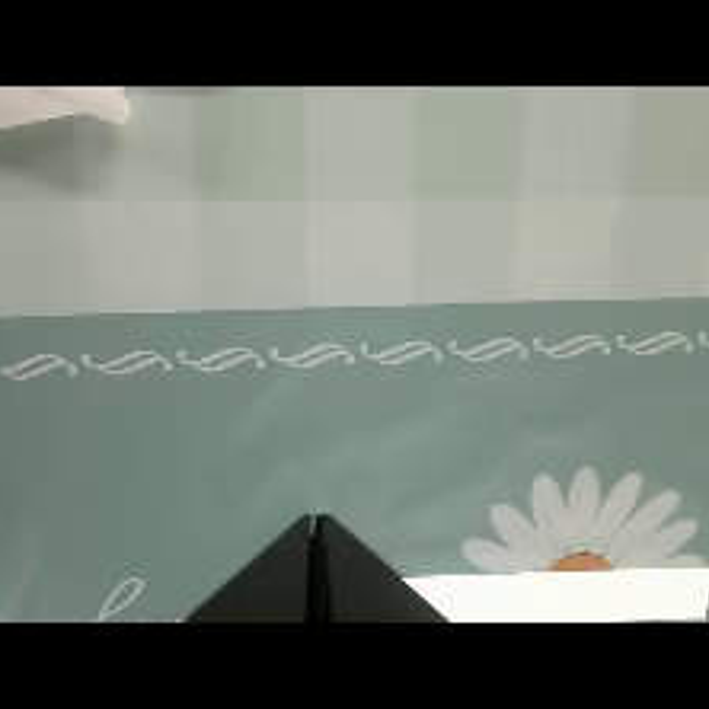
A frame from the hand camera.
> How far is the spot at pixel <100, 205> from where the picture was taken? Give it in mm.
261 mm
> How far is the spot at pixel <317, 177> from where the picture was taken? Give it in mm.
272 mm
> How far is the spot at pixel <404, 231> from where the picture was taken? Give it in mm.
283 mm
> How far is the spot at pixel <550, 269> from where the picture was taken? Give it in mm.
297 mm
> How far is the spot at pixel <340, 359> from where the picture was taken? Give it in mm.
293 mm
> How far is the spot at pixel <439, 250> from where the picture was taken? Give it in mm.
287 mm
